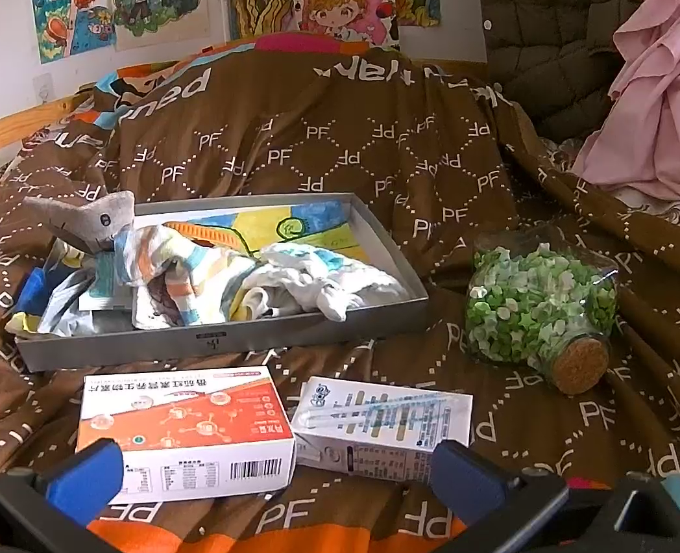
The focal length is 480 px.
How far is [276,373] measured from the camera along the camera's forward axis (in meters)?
0.350

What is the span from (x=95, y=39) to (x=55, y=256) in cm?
92.9

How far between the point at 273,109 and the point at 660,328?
22.62 inches

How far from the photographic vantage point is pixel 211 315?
1.176ft

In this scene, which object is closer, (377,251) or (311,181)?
(377,251)

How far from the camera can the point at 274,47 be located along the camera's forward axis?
0.775 m

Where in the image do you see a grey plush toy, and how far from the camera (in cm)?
(84, 217), 35.0 cm

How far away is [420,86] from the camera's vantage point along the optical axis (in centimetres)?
71.5

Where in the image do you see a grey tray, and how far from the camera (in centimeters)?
(220, 334), 35.4 centimeters

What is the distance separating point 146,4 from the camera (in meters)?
1.006

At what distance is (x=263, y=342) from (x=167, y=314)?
0.264ft

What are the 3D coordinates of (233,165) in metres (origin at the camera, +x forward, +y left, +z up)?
(0.617, 0.137, 0.149)

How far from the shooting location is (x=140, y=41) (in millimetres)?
1050

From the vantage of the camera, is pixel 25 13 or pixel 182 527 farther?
pixel 25 13

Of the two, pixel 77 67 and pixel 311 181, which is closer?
pixel 311 181

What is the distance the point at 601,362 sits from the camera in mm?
294

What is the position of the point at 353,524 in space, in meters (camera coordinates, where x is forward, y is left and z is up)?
(0.240, -0.010, -0.135)

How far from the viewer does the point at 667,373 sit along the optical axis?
267 millimetres

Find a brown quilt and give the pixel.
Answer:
[337, 149]

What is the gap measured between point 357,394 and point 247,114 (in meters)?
0.503
